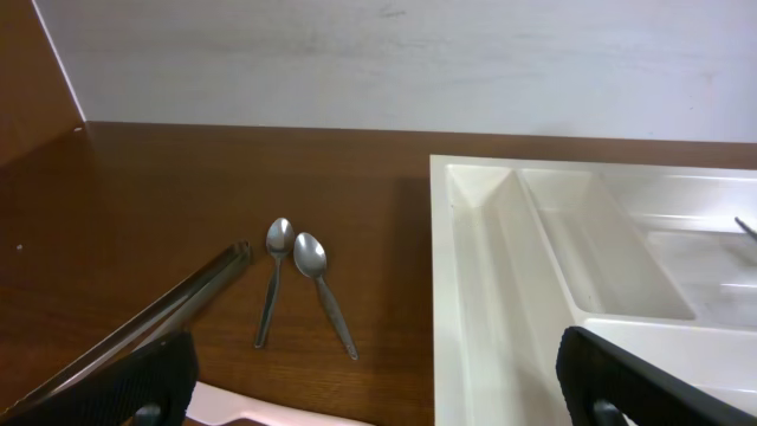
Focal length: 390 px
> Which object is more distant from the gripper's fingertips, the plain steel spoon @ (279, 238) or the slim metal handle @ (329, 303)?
plain steel spoon
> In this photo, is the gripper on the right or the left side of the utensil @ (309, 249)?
right
